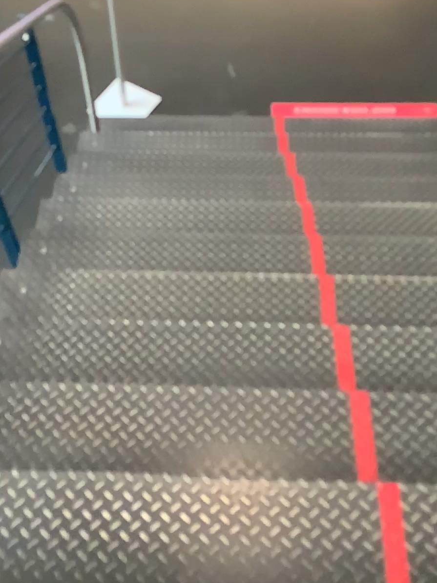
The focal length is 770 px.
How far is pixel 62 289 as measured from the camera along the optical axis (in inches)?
105

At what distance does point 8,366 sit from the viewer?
2.27 meters

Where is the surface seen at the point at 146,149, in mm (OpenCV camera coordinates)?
(-368, -730, 3935)

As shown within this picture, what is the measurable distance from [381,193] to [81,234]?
133cm

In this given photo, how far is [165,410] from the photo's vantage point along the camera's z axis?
2083 millimetres

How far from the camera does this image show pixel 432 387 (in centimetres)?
221

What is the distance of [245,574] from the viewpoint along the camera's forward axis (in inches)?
64.8

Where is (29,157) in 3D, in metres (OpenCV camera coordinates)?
(-1.03, -0.73, 4.14)

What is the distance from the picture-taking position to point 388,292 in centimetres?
266

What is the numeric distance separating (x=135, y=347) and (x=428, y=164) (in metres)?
2.08

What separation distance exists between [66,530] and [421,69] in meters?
4.17

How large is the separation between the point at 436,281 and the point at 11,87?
2912 mm

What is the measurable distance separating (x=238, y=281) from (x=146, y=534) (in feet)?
3.79

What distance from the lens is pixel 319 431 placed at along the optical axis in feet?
6.61

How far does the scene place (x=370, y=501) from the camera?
5.76 feet

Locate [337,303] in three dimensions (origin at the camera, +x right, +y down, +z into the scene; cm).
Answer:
(40, 4, 263)

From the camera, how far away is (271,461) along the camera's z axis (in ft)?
6.34

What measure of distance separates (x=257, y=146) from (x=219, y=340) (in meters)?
1.85
